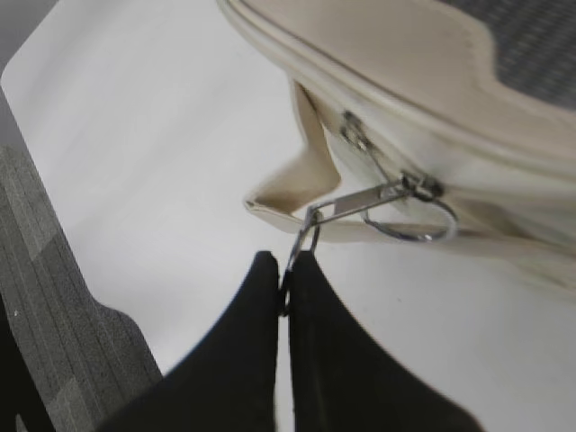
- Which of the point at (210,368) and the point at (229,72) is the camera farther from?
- the point at (229,72)
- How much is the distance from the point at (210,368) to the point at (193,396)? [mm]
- 8 mm
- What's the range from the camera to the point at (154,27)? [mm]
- 373 mm
